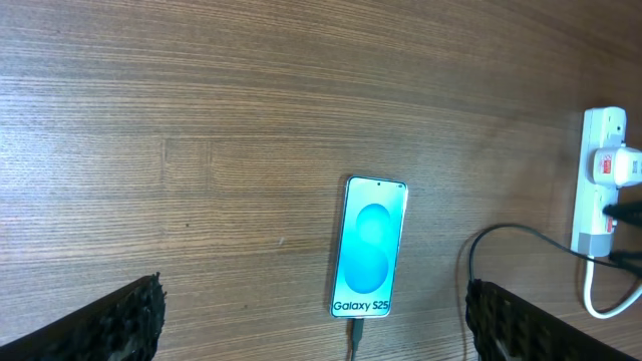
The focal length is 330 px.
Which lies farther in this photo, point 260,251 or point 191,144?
point 260,251

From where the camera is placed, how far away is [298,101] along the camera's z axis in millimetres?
310

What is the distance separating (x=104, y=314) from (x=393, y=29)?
35.2cm

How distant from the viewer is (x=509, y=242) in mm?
419

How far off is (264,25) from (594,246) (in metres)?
0.510

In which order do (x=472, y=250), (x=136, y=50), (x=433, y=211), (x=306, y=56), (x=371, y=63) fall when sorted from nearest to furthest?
(x=136, y=50)
(x=306, y=56)
(x=371, y=63)
(x=433, y=211)
(x=472, y=250)

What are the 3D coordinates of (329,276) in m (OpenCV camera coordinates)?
(0.008, 0.097, 0.333)

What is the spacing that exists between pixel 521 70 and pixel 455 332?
1.107 feet

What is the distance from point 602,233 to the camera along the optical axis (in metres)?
0.447

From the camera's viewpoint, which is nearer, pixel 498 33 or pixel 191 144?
pixel 191 144

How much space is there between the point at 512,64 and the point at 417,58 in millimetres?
141

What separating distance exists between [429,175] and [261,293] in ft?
0.724

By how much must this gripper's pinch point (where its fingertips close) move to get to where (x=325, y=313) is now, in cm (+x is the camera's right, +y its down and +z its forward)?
(0.5, 10.2, 23.9)

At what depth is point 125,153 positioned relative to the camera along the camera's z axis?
0.263 metres

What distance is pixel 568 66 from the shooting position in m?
0.436

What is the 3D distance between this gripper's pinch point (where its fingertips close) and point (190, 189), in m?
0.220

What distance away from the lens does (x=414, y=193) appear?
0.363 metres

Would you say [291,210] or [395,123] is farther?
[395,123]

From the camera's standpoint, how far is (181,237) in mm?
281

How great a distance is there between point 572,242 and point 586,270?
5.7 centimetres

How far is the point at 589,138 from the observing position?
44.6 cm

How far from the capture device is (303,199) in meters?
0.318

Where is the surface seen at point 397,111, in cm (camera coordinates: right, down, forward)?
(8.1, -7.5, 34.8)

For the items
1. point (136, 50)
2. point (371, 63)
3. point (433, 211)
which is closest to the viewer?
point (136, 50)

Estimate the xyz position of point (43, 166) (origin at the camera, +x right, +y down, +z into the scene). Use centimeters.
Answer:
(-21.1, -1.1, 24.4)

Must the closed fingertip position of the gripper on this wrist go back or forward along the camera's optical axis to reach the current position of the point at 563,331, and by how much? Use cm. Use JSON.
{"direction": "back", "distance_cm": 3.0}

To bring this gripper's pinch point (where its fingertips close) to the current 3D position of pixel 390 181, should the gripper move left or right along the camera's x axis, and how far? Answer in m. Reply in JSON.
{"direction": "right", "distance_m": 0.073}
